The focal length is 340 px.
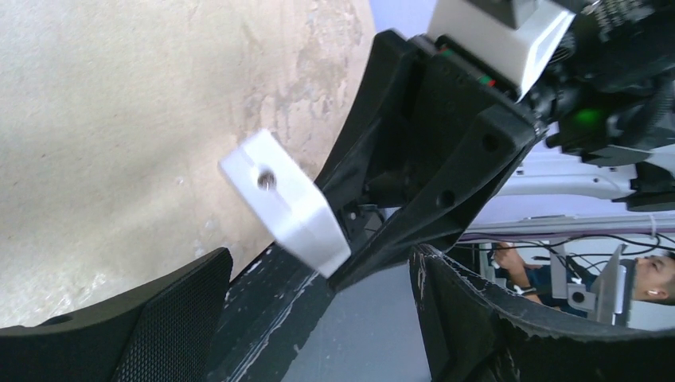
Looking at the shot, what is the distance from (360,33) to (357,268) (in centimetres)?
51.7

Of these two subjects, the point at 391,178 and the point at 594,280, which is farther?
the point at 594,280

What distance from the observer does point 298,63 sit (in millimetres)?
411

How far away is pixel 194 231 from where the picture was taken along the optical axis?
0.872ft

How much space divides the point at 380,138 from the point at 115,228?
0.575 ft

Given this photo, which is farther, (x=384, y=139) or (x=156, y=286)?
(x=384, y=139)

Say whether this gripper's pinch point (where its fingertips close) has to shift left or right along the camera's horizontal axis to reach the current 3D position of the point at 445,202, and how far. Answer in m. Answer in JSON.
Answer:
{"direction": "right", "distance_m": 0.056}

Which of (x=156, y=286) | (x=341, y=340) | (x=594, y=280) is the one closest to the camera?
(x=156, y=286)

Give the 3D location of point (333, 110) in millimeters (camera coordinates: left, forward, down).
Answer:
(12, 478, -117)

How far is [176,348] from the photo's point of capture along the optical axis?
9.7 cm

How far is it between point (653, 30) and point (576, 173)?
0.306 metres

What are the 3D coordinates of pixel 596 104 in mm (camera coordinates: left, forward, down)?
(-147, 196, -52)

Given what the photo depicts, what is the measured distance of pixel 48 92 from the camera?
19.1 centimetres

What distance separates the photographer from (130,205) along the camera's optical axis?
0.225 m

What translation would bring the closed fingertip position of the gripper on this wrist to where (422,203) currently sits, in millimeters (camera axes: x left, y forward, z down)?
(-46, 14, -20)

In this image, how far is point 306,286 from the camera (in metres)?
0.375

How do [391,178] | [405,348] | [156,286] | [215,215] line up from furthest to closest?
1. [405,348]
2. [215,215]
3. [391,178]
4. [156,286]

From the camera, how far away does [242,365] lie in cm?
28.8

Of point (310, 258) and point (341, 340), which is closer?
point (310, 258)

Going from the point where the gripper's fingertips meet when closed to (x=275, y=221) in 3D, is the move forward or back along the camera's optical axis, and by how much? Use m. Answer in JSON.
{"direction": "back", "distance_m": 0.051}

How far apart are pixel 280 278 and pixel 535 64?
0.936ft

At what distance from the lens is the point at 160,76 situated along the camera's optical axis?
25.2cm

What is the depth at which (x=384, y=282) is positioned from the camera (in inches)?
22.03

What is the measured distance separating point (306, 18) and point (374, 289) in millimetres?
393

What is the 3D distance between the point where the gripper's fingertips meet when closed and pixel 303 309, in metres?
0.243

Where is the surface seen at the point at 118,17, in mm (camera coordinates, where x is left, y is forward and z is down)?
(152, 228, -119)
